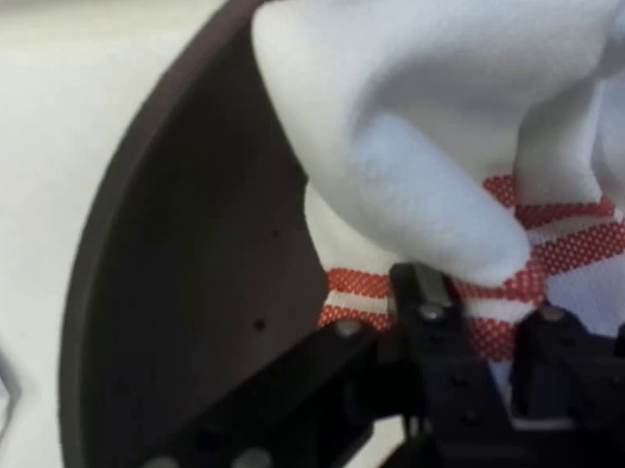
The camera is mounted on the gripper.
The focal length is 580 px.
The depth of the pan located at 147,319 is 204 mm.
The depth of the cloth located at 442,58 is 119 mm.
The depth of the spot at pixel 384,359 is 120 mm.
